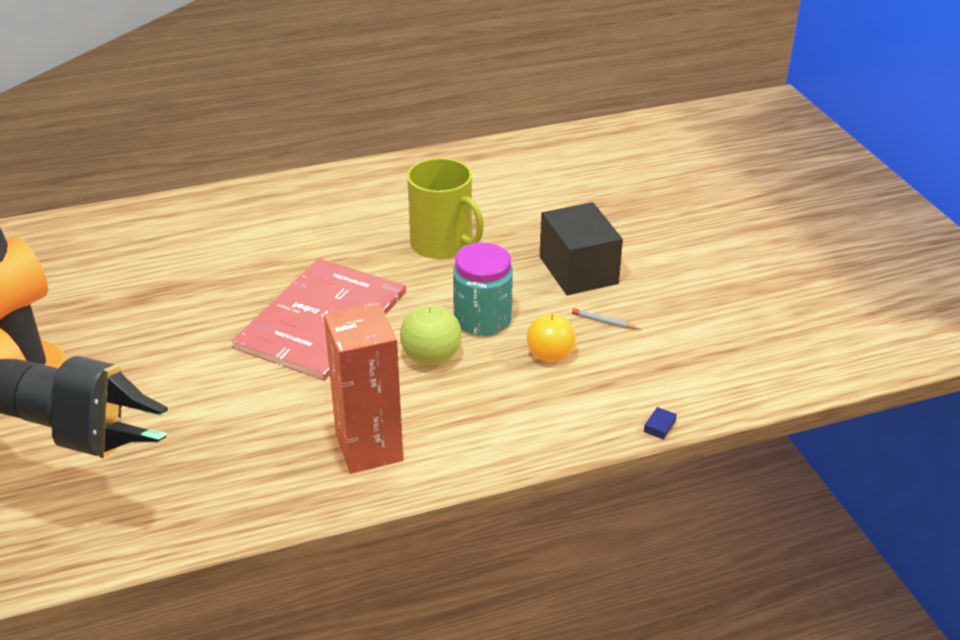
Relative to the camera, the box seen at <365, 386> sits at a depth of 1.29 m.
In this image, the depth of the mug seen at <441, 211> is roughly 1.64 m.
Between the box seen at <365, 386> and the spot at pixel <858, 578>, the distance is 1.20 m.
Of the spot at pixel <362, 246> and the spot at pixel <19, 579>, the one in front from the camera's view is the spot at pixel <19, 579>.
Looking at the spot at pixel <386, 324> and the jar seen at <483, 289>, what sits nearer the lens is the spot at pixel <386, 324>.
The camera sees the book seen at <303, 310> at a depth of 1.58 m.
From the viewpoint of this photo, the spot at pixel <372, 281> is 1.63 m away.
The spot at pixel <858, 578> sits 2.10 m from the camera.
